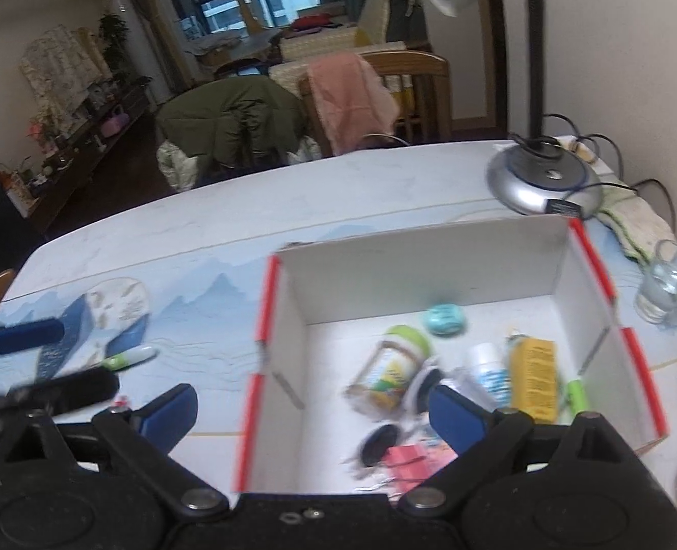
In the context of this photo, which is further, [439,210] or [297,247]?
[439,210]

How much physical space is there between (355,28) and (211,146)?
1.623m

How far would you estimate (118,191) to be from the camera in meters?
2.693

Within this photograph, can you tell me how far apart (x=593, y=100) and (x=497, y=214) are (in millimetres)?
403

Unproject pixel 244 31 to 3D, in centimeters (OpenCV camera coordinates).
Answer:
(-103.7, -288.2, 371.9)

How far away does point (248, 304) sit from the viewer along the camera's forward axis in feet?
1.483

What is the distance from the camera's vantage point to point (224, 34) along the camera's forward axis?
9.207ft

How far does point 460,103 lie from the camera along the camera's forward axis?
1965 millimetres

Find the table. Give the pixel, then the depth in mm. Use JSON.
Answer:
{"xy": [220, 218], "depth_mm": 594}

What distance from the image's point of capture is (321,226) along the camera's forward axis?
521 millimetres

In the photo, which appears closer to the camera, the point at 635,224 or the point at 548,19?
the point at 635,224

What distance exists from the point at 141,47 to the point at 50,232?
8.965 ft

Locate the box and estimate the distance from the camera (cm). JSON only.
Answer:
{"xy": [424, 263], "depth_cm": 34.4}

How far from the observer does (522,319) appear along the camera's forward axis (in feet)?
1.164

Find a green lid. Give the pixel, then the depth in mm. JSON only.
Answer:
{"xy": [409, 338], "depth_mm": 318}

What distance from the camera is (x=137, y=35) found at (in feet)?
11.345

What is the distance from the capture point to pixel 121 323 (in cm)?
48.1

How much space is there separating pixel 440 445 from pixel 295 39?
2.664 metres

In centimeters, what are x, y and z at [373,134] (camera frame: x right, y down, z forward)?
(11.1, -43.5, 112.1)

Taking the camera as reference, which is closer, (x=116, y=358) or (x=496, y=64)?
(x=116, y=358)
